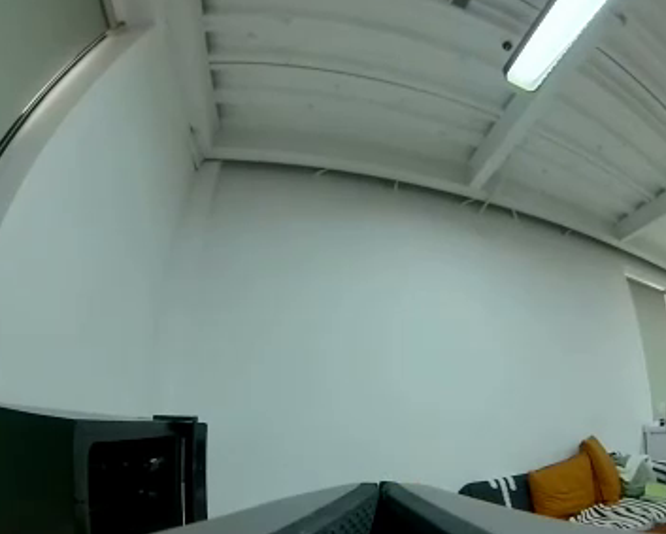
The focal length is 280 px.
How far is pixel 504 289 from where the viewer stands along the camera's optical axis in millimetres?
1916

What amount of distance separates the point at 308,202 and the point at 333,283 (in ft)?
2.123

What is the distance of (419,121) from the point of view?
1.908m

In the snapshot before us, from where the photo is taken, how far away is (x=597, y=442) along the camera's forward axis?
1.245m

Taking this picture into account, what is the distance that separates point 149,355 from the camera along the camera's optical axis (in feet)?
4.701

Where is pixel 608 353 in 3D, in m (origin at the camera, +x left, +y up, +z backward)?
(-2.441, -0.630, -1.754)

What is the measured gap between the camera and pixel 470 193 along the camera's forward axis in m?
2.143

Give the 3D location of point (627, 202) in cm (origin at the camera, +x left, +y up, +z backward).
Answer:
(-284.2, 85.4, -203.0)

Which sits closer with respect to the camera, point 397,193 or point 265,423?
point 265,423

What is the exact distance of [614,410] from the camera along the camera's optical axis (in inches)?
59.03

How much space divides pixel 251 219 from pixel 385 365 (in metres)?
1.285

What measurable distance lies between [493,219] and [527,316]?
0.876 metres

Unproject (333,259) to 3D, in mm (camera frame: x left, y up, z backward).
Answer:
(1, 50, -1866)

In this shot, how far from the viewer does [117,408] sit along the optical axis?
107.2cm

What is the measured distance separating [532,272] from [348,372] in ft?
5.748

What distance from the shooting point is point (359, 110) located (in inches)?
74.57

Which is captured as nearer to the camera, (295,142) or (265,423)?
(265,423)

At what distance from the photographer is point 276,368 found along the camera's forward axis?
4.941 ft

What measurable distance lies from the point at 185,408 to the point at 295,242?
1187 mm

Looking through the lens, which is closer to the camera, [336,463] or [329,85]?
[336,463]

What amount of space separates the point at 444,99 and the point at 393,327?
5.000 ft
